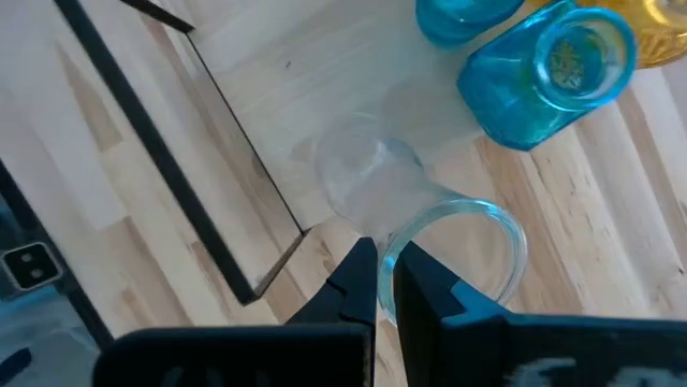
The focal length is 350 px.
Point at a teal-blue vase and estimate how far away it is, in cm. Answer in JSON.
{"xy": [552, 70], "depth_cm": 16.5}
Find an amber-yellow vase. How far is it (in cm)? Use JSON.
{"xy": [669, 46], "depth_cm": 19.4}
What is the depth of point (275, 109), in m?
0.301
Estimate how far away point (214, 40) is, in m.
0.295
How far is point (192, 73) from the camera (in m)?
0.345
